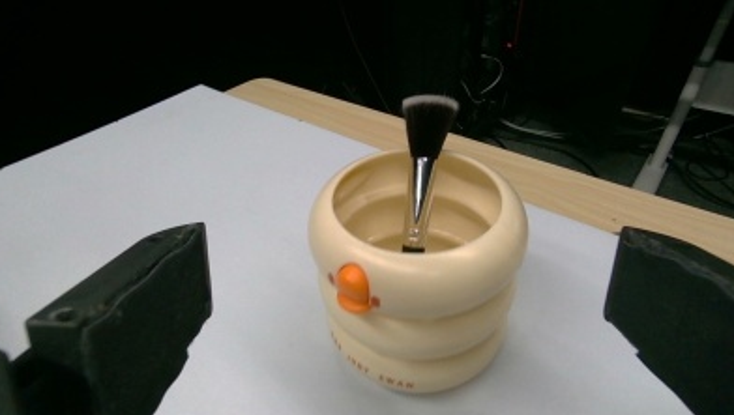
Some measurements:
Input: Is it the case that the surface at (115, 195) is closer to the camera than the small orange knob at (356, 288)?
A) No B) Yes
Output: A)
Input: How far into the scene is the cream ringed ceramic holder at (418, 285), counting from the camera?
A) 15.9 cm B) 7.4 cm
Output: A)
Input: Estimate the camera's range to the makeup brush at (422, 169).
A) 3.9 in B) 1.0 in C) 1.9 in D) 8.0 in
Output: D)
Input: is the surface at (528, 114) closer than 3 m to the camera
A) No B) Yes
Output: B)
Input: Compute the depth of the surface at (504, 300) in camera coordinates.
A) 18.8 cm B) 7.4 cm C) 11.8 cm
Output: A)
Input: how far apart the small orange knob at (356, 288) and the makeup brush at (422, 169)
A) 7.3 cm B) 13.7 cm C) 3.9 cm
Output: A)
